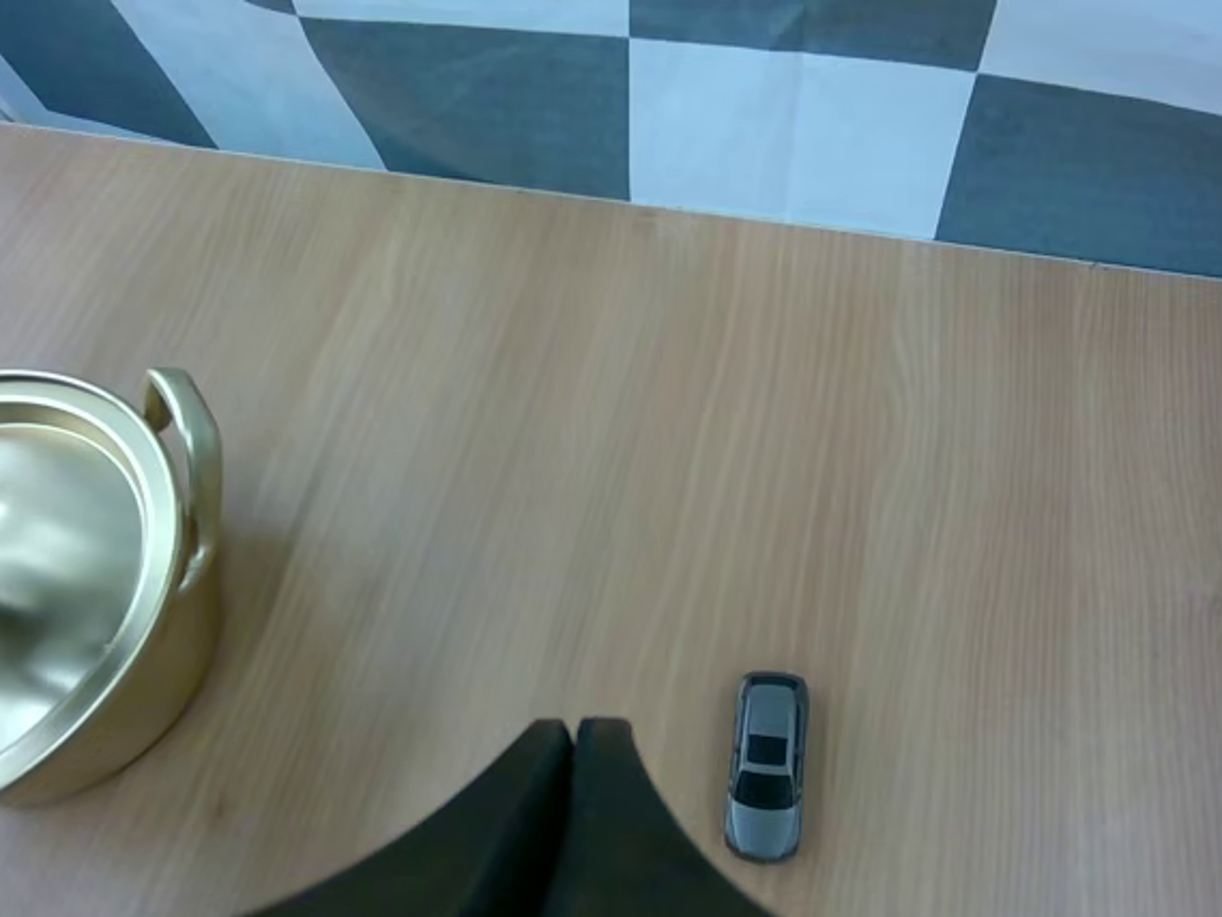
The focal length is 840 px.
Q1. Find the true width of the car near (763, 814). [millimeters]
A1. ~25 mm

